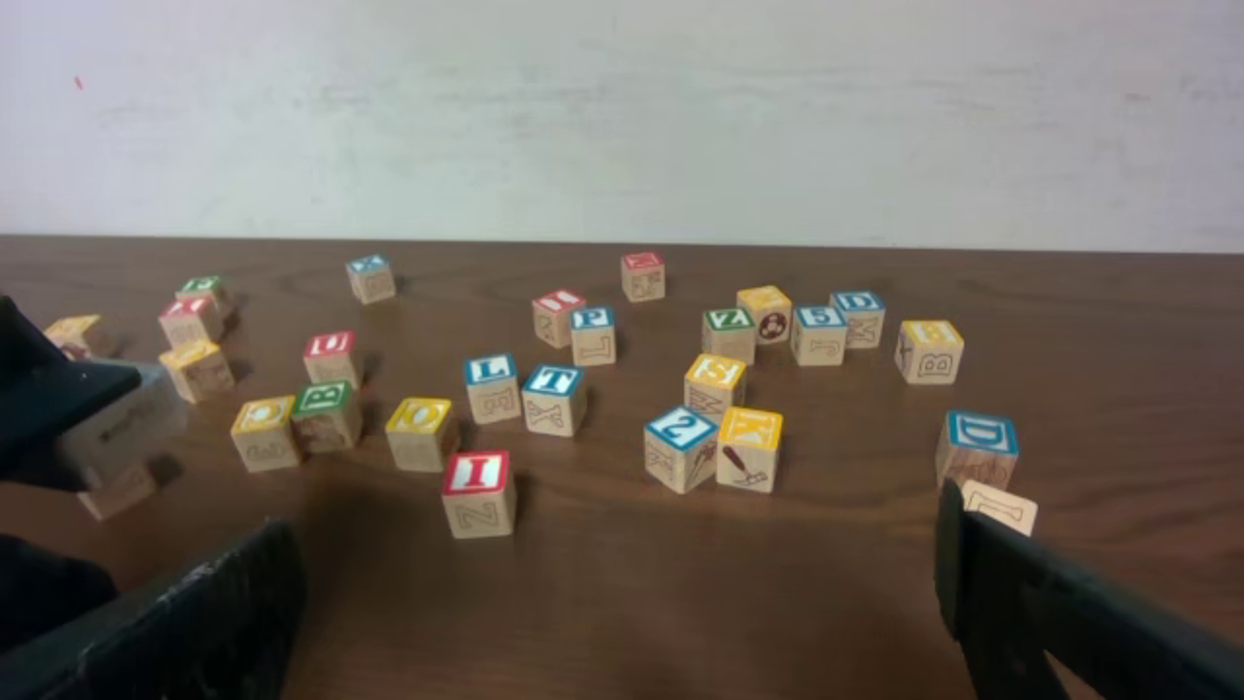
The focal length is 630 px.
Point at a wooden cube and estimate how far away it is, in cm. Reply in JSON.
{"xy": [477, 494], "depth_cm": 29.9}
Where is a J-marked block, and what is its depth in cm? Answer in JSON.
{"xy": [978, 448], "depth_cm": 31.6}
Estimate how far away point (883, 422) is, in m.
0.375
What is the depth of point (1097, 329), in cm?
45.0
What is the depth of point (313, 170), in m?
0.639
